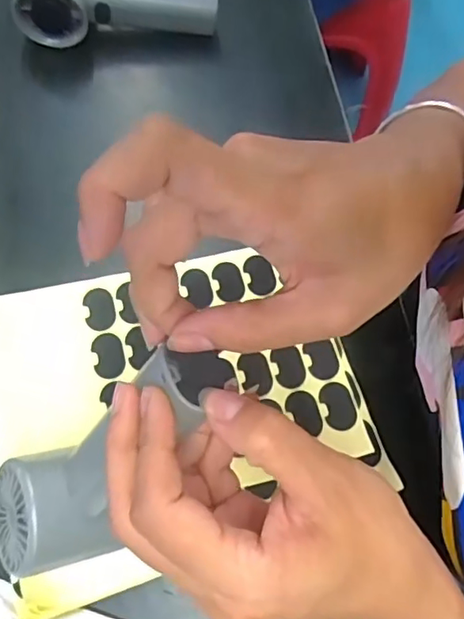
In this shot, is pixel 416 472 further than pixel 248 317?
Yes

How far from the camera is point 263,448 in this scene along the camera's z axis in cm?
18.5

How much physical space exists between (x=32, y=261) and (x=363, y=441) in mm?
246

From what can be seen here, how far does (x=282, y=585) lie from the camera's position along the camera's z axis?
17.7cm

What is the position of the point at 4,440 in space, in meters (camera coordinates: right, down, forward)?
(-0.137, 0.078, 0.330)

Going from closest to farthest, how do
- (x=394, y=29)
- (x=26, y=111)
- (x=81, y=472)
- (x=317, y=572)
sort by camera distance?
(x=317, y=572)
(x=81, y=472)
(x=26, y=111)
(x=394, y=29)

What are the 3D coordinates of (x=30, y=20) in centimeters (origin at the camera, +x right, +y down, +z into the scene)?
(-16.0, -23.0, 42.2)

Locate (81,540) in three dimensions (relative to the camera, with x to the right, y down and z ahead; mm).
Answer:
(-71, 109, 265)

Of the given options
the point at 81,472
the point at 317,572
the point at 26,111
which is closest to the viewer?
the point at 317,572

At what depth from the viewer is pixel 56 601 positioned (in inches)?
11.90

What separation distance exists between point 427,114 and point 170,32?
250 millimetres

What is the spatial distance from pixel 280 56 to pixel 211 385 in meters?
0.355

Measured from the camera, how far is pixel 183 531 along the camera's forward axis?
7.00 inches

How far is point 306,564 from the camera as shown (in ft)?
0.596

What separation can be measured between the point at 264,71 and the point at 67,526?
14.77 inches

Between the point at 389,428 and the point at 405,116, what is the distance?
0.240 metres

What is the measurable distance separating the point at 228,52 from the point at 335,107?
104mm

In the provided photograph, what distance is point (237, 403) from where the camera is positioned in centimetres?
19.6

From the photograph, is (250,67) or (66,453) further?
(250,67)

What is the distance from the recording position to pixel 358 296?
18.2 centimetres

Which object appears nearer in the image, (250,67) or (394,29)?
(250,67)

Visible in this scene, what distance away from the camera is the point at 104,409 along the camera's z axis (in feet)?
1.116

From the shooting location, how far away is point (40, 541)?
0.256m
